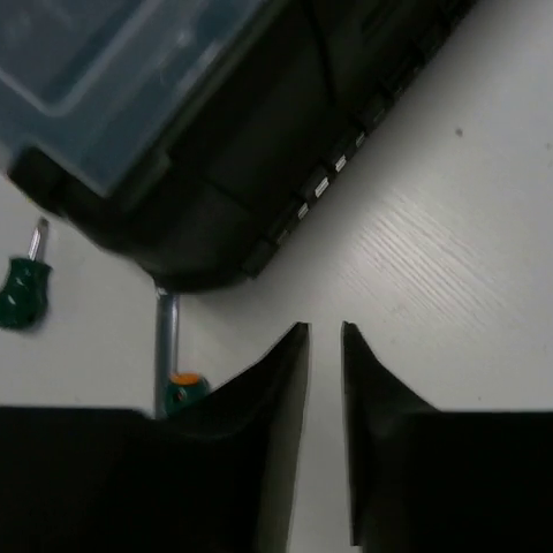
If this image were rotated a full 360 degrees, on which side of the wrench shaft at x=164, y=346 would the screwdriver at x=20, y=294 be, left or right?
left
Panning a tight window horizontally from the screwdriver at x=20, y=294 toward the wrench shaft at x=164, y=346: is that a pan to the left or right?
right
